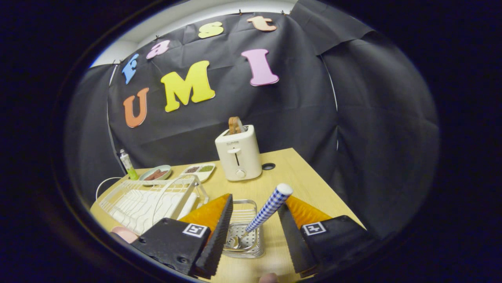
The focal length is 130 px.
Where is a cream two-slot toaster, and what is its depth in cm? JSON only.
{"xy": [239, 155], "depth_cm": 35.9}
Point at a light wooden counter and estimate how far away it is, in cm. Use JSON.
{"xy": [302, 184], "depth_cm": 30.9}
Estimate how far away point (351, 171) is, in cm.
58.6
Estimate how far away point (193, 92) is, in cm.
61.4
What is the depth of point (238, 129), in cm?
42.3
